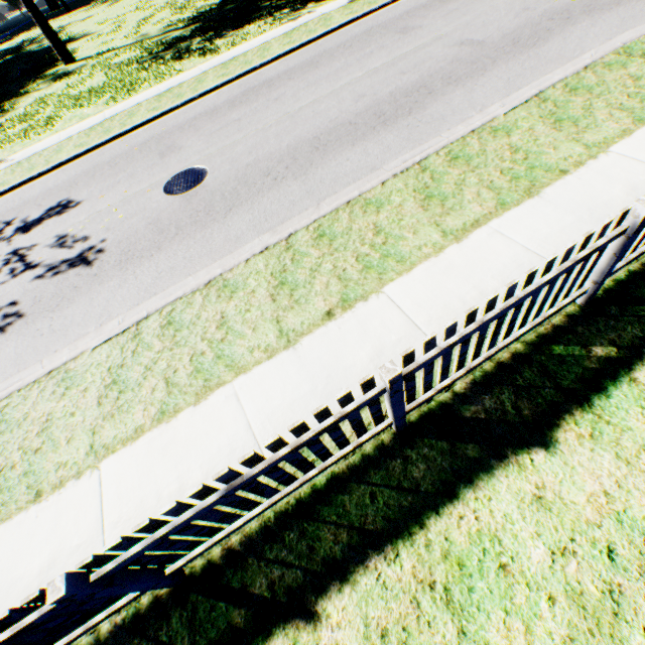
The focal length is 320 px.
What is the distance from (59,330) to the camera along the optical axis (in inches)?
219

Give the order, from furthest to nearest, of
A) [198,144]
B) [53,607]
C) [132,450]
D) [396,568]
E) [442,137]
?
[198,144]
[442,137]
[132,450]
[396,568]
[53,607]

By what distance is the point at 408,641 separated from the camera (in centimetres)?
242

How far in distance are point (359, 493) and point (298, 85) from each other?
10.6 m

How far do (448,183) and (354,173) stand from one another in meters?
1.83

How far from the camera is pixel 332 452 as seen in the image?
128 inches

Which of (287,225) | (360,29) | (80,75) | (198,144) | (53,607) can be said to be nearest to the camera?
(53,607)

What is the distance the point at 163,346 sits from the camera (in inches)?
181

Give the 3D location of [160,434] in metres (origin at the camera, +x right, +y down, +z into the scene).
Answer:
(-1.91, 1.33, 3.80)

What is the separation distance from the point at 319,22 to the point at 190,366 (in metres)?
14.4

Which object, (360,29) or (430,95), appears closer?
(430,95)

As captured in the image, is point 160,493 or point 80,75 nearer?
point 160,493

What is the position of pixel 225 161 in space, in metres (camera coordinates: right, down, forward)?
(-2.32, -3.83, 7.68)

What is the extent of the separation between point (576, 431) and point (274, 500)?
280 centimetres

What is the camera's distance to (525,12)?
8.41m

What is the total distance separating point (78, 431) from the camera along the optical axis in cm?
411

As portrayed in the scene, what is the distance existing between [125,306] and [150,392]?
2.09 meters

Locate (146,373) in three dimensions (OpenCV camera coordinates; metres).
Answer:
(-2.39, 0.69, 4.38)

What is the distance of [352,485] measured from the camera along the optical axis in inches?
122

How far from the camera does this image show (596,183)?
440cm

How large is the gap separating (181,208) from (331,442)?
19.8ft

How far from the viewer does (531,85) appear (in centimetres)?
641

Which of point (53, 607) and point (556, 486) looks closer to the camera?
point (53, 607)
